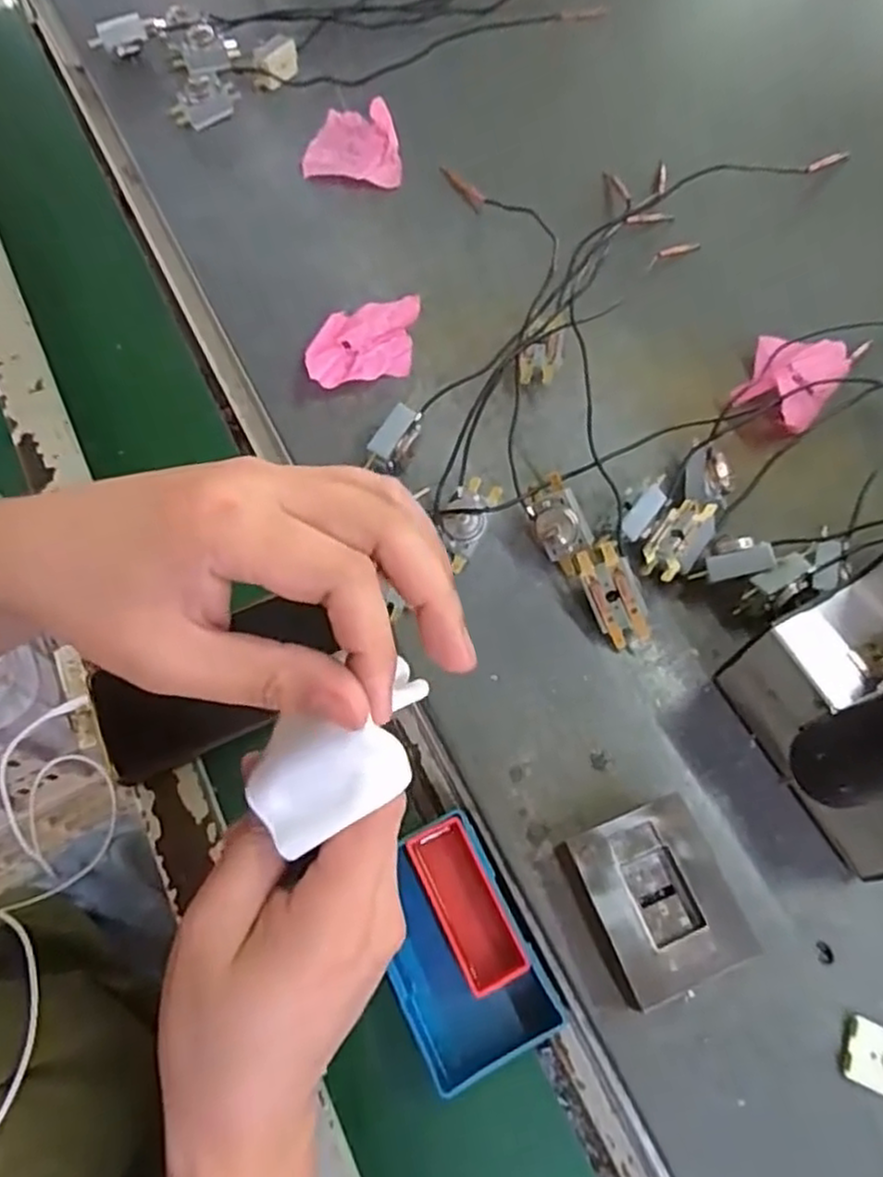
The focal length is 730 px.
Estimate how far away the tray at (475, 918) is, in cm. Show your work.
Edge pixels: (429, 828), (504, 987)
Actual span: about 9.2 cm
Apparent span = sqrt((504 - 429)^2 + (987 - 828)^2) = 176 px
Distance from the camera = focal length * actual span / apparent span = 730 * 9.2 / 176 = 38.2 cm
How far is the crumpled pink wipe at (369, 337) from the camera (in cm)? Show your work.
Edge pixels: (304, 358), (412, 340)
Actual span: about 7.8 cm
Apparent span = sqrt((412 - 304)^2 + (358 - 340)^2) = 109 px
Distance from the camera = focal length * actual span / apparent span = 730 * 7.8 / 109 = 52.2 cm
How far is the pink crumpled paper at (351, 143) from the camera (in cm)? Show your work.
Edge pixels: (301, 162), (401, 161)
Actual span: about 8.3 cm
Apparent span = sqrt((401 - 301)^2 + (162 - 161)^2) = 100 px
Distance from the camera = focal length * actual span / apparent span = 730 * 8.3 / 100 = 60.6 cm
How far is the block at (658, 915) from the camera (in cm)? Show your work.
Edge pixels: (614, 818), (698, 984)
Actual span: about 9.3 cm
Apparent span = sqrt((698 - 614)^2 + (984 - 818)^2) = 186 px
Distance from the camera = focal length * actual span / apparent span = 730 * 9.3 / 186 = 36.5 cm
